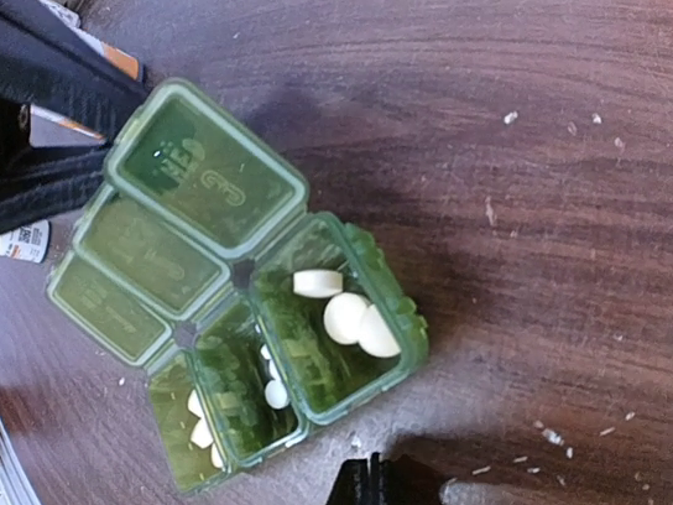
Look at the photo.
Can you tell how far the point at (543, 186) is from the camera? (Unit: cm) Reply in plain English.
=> The point at (543, 186) sits 8.7cm from the camera.
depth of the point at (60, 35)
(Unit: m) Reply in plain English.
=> The point at (60, 35) lies at roughly 0.079m from the camera.
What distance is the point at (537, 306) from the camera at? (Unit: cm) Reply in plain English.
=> The estimated depth of the point at (537, 306) from the camera is 8.3cm.
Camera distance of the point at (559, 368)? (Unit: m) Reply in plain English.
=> In camera coordinates, the point at (559, 368) has a depth of 0.078m.
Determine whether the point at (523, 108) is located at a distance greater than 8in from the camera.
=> no
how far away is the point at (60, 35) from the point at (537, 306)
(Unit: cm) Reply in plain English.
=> The real-world distance between the point at (537, 306) and the point at (60, 35) is approximately 13.0cm.
